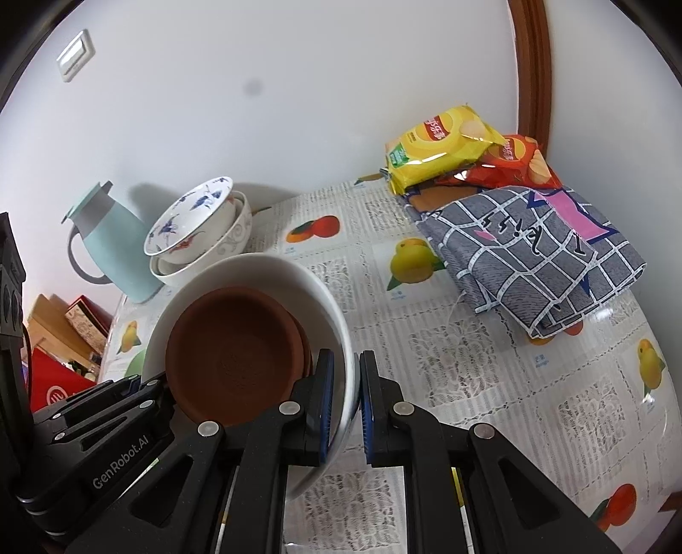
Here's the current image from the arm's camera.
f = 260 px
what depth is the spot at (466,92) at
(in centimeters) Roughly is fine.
About 35 centimeters from the camera.

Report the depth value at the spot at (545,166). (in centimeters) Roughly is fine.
The camera is 27 centimeters from the spot at (545,166).

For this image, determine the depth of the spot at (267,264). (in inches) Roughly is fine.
5 inches or so.

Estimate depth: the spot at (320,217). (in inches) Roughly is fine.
Its depth is about 16 inches.

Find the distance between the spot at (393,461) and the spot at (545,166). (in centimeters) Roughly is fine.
I'd say 41 centimeters.

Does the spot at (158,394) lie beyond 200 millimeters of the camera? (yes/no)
no

